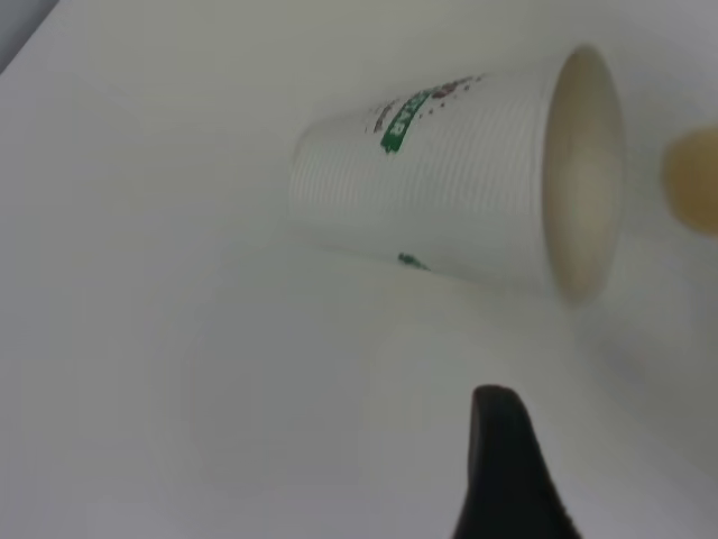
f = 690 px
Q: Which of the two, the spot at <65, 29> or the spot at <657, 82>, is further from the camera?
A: The spot at <65, 29> is deeper.
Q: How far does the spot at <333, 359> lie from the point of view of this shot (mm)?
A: The depth is 359 mm.
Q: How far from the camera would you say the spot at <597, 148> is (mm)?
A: Around 286 mm.
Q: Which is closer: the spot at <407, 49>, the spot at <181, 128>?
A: The spot at <407, 49> is nearer.
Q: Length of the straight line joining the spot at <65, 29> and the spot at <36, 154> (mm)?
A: Estimated: 84 mm.
